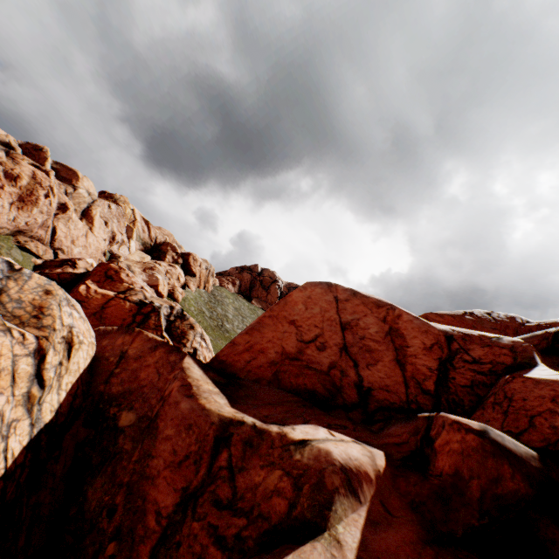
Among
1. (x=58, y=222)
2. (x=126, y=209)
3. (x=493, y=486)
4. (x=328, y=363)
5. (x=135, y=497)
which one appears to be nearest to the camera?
(x=493, y=486)

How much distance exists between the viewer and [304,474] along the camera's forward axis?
328 inches

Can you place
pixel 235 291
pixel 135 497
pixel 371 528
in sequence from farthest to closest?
pixel 235 291
pixel 135 497
pixel 371 528

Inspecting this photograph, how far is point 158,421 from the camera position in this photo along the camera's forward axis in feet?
36.4

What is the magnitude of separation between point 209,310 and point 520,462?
43.3m

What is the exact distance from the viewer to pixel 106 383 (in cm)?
1393

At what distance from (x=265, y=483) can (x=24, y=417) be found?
8.51m

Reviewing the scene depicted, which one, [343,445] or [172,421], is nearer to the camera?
[343,445]

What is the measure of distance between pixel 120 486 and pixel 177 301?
32.3 metres

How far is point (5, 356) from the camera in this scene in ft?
30.4

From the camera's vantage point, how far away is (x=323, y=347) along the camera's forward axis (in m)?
20.7

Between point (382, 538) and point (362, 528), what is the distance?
0.52m

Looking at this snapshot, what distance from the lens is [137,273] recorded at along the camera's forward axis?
34.6m

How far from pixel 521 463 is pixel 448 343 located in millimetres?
10333

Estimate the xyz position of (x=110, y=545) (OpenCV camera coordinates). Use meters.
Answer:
(-5.48, 8.62, 9.06)

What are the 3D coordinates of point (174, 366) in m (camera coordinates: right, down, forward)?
(-5.39, 4.45, 14.32)

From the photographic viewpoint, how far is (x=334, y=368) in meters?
19.7

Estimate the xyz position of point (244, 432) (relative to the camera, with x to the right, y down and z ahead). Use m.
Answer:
(-1.31, 5.68, 10.36)

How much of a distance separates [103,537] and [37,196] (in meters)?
22.4

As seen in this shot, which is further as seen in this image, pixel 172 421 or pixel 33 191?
pixel 33 191

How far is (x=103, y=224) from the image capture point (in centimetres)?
2923

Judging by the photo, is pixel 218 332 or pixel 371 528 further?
pixel 218 332

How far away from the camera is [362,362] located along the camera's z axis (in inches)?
769
